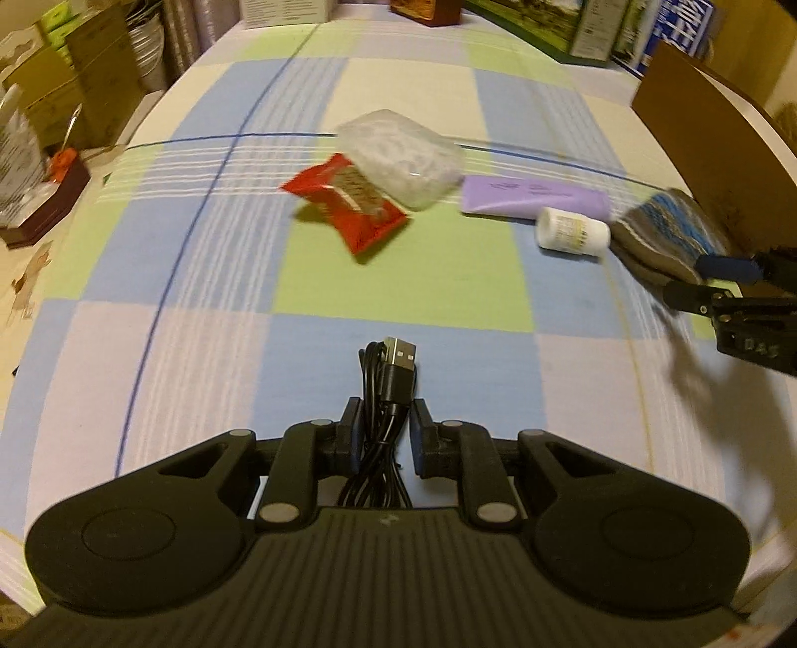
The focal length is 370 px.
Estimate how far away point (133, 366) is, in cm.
17.2
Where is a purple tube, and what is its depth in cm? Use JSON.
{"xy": [485, 194], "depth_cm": 24.1}
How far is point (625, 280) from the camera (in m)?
0.225
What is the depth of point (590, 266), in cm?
22.8
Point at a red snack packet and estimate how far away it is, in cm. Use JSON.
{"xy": [363, 217], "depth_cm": 20.7}
